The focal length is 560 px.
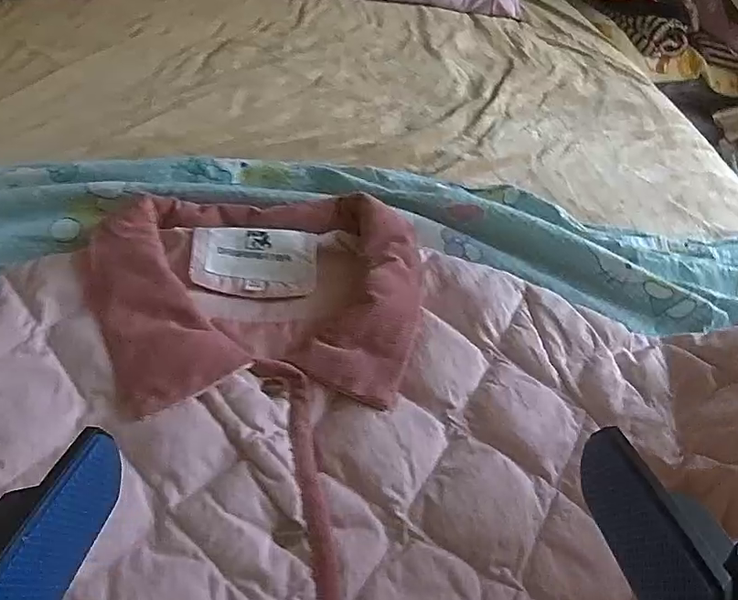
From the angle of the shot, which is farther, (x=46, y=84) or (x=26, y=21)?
(x=26, y=21)

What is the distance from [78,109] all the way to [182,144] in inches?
6.27

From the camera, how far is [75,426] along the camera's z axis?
28.6cm

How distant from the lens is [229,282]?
15.10 inches

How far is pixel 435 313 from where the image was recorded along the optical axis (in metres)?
0.392

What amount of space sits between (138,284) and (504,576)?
28.1cm

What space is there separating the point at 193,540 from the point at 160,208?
0.257 meters

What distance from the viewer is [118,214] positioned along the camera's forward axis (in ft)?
1.237

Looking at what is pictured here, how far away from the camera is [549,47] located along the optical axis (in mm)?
968

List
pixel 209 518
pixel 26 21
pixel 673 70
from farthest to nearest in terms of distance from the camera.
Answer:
pixel 673 70
pixel 26 21
pixel 209 518

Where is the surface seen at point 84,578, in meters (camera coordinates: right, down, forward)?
(-0.137, 0.138, 0.227)

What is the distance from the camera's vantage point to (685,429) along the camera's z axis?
0.342m

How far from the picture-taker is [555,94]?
0.794 m

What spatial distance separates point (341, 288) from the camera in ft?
1.294

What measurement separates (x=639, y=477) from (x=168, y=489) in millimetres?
249

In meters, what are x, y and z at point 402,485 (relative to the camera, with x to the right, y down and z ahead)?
(0.019, 0.103, 0.303)

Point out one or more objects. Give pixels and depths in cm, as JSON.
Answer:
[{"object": "pink jacket", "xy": [201, 522], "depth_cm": 26.5}, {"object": "bed", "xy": [256, 83], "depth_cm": 65.7}]
